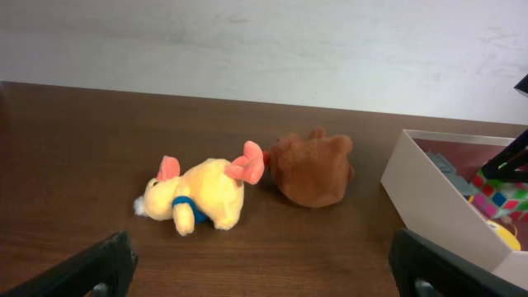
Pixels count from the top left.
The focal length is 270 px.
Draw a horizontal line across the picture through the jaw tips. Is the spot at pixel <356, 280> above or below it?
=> Below
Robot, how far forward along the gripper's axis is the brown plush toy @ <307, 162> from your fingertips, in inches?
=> 8.5 in
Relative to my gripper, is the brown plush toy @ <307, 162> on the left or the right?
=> Right
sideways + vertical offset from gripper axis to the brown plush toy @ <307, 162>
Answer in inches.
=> 2.0 in to the right / 3.4 in down
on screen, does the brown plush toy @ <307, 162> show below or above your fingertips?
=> Above
